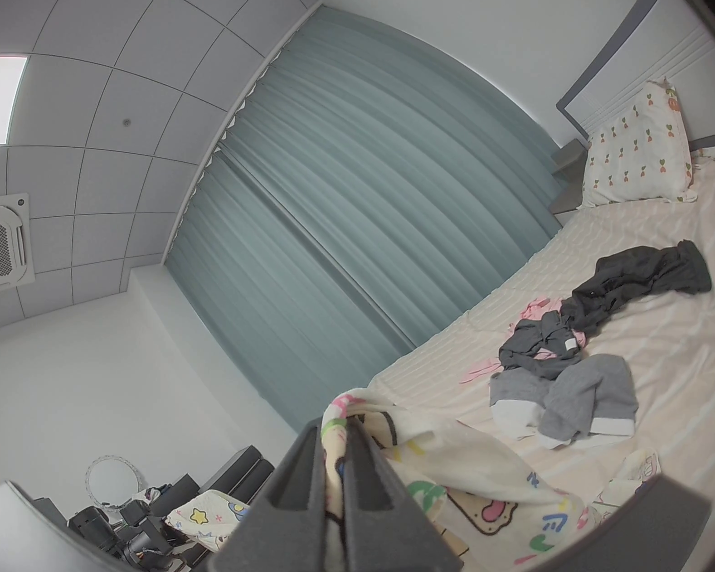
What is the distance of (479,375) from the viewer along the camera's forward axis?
2.331ft

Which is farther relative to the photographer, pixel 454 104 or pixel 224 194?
pixel 224 194

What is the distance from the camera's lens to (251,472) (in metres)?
1.59

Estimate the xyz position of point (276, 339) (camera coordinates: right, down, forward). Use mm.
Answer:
(-733, 487, 2025)

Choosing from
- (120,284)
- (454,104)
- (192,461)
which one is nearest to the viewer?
(454,104)

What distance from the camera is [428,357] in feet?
3.84

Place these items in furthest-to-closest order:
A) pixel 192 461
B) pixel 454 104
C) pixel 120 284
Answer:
1. pixel 120 284
2. pixel 192 461
3. pixel 454 104

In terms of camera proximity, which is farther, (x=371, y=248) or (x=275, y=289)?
(x=275, y=289)

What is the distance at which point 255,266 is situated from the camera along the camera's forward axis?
1.94 meters

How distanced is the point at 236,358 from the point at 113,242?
181.2 centimetres

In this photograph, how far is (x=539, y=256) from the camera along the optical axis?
102.1cm

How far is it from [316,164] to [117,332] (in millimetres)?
2741

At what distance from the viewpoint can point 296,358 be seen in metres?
2.00

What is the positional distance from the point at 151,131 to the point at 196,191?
2.772 feet

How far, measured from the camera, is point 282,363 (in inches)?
81.04

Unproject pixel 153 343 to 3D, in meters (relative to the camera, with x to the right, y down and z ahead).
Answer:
(-2.317, 0.645, 2.018)

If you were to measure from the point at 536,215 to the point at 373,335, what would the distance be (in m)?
1.39

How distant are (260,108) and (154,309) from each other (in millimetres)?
2283

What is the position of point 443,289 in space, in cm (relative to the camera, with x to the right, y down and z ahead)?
(57.7, 2.3, 154.4)

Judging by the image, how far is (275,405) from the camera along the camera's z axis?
2186 mm

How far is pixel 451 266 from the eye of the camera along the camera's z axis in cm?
150.6

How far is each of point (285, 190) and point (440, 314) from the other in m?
1.48

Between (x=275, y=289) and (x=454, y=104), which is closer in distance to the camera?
(x=454, y=104)
